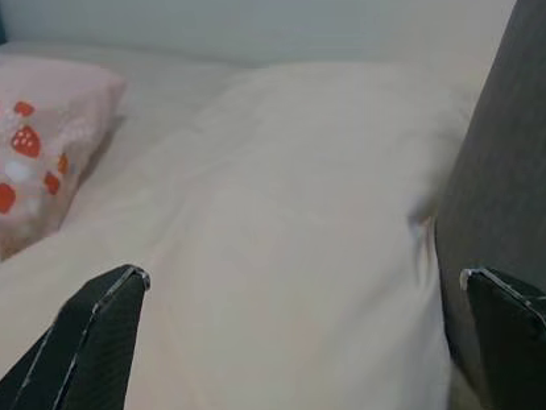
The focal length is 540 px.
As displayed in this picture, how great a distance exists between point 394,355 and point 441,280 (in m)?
0.082

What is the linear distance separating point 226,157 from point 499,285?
0.351 metres

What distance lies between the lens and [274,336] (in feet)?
0.942

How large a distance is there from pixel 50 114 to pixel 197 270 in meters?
0.395

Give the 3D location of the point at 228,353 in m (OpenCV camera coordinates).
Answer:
(-0.023, 0.076, 0.278)

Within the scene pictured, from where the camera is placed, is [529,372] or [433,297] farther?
[433,297]

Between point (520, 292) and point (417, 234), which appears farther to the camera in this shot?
point (417, 234)

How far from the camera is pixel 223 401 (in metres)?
0.257

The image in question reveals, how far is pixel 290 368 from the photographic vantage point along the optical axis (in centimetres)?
27.3

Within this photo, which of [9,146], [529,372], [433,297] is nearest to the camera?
[529,372]

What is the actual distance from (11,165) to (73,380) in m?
0.528

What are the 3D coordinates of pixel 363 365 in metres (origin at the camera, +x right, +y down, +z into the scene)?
(0.046, 0.083, 0.280)

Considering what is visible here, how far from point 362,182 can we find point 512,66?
0.453 feet

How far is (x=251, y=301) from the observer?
1.002 ft

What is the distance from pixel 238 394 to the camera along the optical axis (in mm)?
260

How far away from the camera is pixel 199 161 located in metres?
0.444

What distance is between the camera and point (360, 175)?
0.415 meters

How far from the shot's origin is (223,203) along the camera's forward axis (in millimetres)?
377

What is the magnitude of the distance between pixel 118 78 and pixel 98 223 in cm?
42.8

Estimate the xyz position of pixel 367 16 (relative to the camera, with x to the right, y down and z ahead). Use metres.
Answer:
(0.154, -0.311, 0.903)

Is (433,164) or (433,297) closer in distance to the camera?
(433,297)

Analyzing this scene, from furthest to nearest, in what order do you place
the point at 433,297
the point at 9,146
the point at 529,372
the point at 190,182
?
the point at 9,146 > the point at 190,182 > the point at 433,297 > the point at 529,372

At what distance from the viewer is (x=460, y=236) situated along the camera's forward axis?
341 mm
